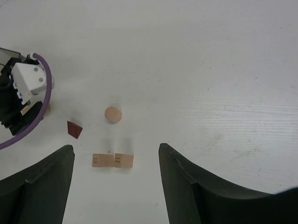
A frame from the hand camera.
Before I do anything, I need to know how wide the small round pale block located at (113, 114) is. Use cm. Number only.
3.8
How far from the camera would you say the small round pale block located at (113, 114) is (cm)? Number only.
45.9
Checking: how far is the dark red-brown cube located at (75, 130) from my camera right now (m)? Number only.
0.493
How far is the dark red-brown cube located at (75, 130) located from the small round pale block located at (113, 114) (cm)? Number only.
9.7
